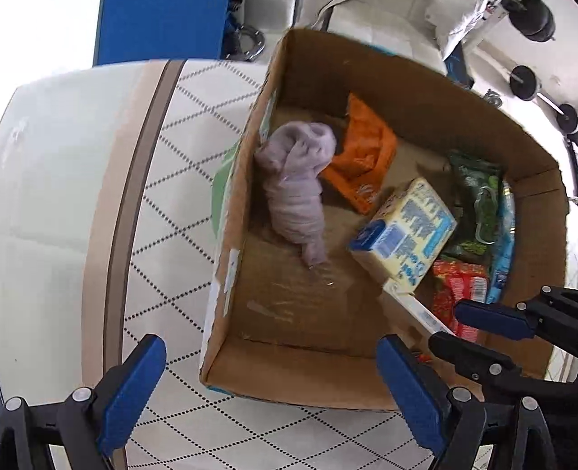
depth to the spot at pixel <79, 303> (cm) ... 22.6
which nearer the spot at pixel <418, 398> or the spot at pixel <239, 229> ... spot at pixel <418, 398>
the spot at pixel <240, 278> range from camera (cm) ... 24.4
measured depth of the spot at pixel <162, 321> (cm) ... 23.7
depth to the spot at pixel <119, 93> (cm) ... 25.8
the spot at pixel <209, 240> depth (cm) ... 25.3
